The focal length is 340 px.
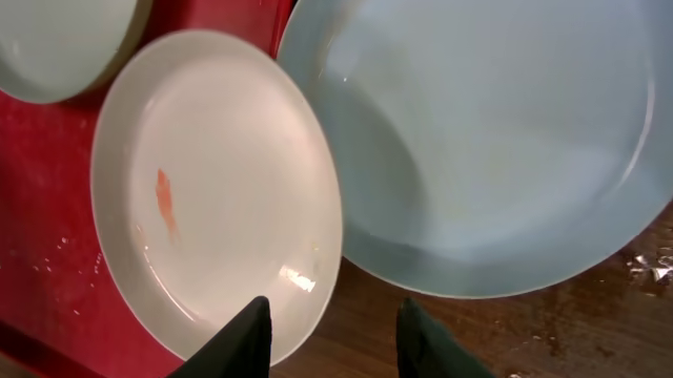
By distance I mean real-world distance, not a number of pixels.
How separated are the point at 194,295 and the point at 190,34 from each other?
0.534 feet

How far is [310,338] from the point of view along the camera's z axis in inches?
8.47

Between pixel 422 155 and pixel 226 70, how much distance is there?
0.372 ft

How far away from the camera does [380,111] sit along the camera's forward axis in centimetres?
18.5

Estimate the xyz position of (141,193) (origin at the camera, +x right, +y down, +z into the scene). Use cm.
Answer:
(-13.1, 0.4, 23.1)

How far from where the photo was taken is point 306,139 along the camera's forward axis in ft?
0.56

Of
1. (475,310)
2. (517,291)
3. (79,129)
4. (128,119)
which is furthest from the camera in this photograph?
(79,129)

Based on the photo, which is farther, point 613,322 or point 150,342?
point 150,342

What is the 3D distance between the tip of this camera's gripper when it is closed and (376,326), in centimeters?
11.9

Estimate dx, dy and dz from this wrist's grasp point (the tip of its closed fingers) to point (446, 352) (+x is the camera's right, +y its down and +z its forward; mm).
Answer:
(21, -4, -31)

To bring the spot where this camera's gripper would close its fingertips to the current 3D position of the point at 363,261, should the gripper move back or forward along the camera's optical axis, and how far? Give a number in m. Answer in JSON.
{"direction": "forward", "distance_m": 0.086}

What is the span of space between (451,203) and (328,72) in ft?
0.32

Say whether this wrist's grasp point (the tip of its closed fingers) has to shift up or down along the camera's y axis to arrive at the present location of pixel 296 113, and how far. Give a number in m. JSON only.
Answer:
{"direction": "up", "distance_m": 0.072}

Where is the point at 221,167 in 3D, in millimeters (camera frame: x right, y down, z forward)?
(-69, -12, 209)

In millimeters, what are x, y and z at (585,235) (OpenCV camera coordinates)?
(120, 23, 161)

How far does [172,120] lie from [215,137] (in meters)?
0.03

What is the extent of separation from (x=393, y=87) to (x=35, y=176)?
281 mm

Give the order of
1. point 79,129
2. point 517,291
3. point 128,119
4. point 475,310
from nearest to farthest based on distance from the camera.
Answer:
point 517,291
point 475,310
point 128,119
point 79,129

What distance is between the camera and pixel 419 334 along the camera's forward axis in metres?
0.07

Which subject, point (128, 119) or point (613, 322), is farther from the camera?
point (128, 119)

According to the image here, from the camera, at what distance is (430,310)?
0.19m

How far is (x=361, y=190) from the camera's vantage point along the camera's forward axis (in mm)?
191

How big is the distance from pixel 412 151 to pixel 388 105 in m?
0.03

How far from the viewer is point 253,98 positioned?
0.18 metres

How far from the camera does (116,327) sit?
260mm

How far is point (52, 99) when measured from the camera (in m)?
0.24

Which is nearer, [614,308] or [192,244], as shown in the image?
[614,308]
